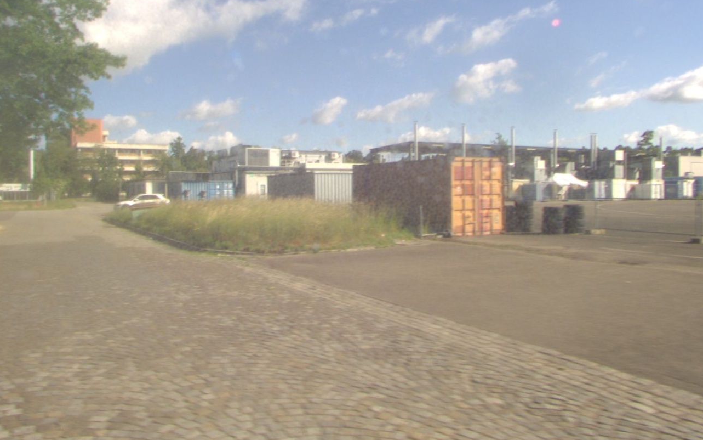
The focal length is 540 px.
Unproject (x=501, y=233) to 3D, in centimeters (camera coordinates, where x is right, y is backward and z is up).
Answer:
(513, -1935, -43)

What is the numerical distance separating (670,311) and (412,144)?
56231 mm

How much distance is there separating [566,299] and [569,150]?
7378 cm

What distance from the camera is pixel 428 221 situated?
1888 cm

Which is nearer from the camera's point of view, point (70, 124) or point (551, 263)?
point (551, 263)

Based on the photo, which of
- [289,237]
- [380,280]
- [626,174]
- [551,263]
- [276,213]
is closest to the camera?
[380,280]

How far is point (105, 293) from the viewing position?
818cm

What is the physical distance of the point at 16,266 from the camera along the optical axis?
35.6ft

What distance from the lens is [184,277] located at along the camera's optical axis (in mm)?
10198

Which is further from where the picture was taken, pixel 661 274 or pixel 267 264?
pixel 267 264

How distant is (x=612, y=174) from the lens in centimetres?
7752

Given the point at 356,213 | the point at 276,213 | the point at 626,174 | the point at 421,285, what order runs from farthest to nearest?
the point at 626,174, the point at 356,213, the point at 276,213, the point at 421,285

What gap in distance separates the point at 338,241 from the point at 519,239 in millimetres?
6223

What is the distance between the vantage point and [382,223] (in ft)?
56.9

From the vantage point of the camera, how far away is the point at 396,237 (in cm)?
1710

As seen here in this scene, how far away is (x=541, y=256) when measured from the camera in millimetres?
13460

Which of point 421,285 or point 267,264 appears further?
point 267,264

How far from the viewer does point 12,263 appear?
11327mm

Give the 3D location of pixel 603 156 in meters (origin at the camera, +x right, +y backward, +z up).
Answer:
(34.89, -78.69, 8.62)

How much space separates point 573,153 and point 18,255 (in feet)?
265

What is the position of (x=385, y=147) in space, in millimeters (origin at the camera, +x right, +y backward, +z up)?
(4105, -67322, 8612)

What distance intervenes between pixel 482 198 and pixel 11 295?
48.6ft

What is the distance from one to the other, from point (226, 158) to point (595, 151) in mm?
52247
